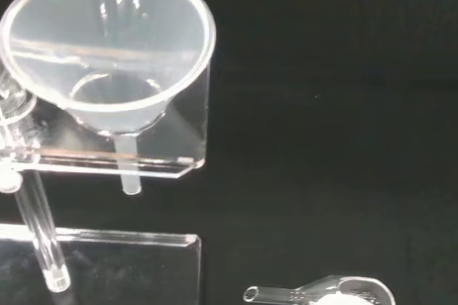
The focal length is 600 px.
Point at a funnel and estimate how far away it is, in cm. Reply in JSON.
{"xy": [107, 51], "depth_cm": 28.7}
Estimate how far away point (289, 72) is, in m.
0.581
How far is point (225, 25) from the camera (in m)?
0.616
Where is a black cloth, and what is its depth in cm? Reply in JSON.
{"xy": [374, 152], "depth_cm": 52.9}
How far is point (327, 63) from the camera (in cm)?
59.3
